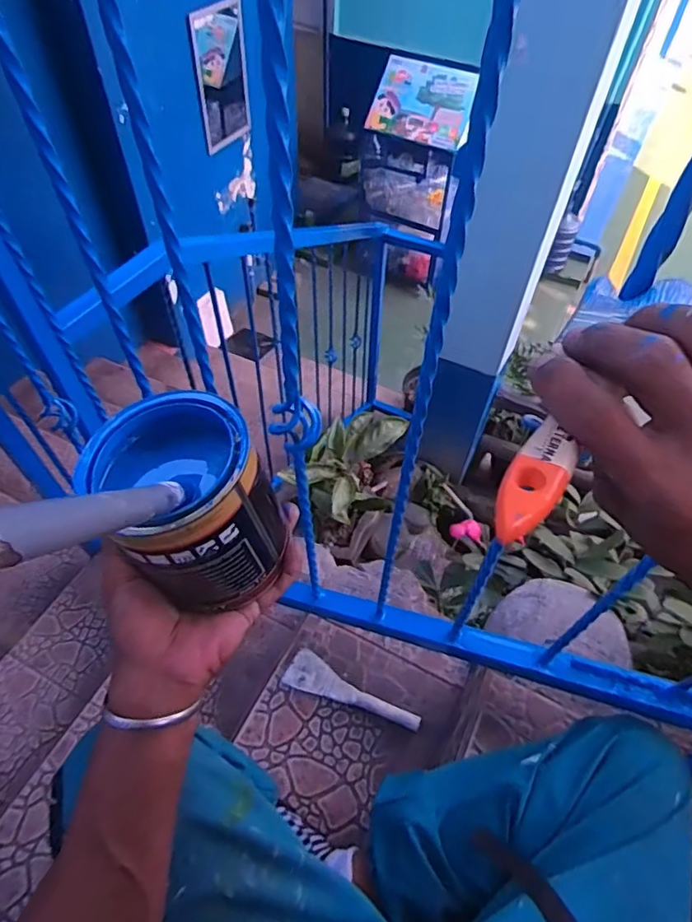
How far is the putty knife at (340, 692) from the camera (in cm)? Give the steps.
Opposite edges: (285, 671), (421, 719)
True size across the view: about 24.4 cm
Size in pixels = sqrt((421 - 285)^2 + (719 - 671)^2) = 144 px
Focal length: about 540 px
Distance from the camera = focal length * true size / size in pixels = 540 * 24.4 / 144 = 91.5 cm
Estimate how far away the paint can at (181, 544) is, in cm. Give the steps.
Opposite edges: (124, 408), (263, 591)
True size across the view: about 15.8 cm
Size in pixels = sqrt((263 - 124)^2 + (591 - 408)^2) = 230 px
Distance from the camera = focal length * true size / size in pixels = 540 * 15.8 / 230 = 37.1 cm
